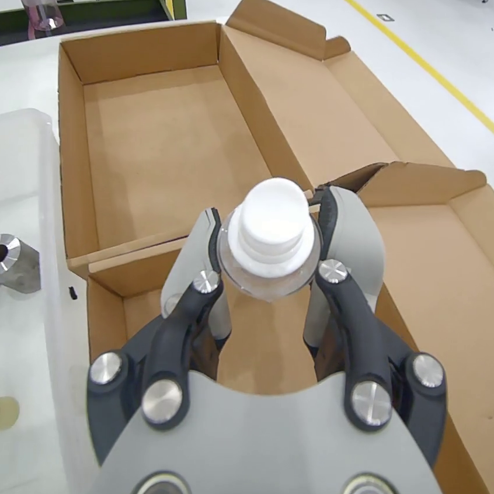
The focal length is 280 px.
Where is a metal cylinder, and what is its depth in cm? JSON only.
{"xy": [4, 260], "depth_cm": 21.6}
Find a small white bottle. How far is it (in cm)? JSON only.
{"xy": [269, 239], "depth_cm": 8.4}
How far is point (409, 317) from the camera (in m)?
0.22
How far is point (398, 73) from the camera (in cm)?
163.9
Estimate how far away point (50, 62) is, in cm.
41.9
